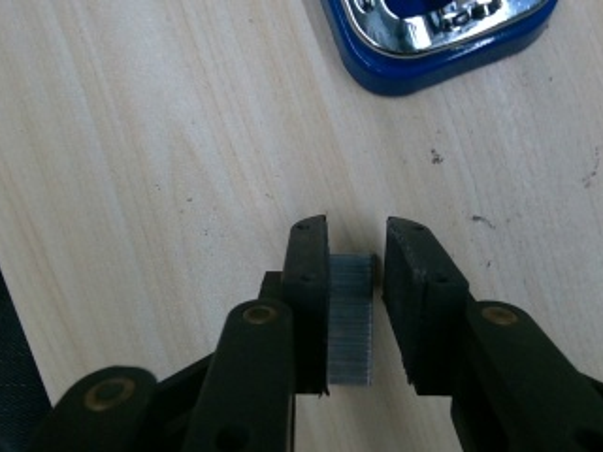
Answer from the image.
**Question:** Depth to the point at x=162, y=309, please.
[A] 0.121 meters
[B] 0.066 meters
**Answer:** A

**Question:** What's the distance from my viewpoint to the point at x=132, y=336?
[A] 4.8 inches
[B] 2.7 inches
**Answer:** A

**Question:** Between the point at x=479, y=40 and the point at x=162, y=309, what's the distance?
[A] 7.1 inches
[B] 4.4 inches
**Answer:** B

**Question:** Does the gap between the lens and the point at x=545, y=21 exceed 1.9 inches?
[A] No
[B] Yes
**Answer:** B

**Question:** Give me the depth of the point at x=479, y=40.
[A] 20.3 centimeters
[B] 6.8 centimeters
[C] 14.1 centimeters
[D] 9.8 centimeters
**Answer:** D

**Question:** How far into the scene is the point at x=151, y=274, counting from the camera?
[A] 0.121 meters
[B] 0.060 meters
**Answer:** A

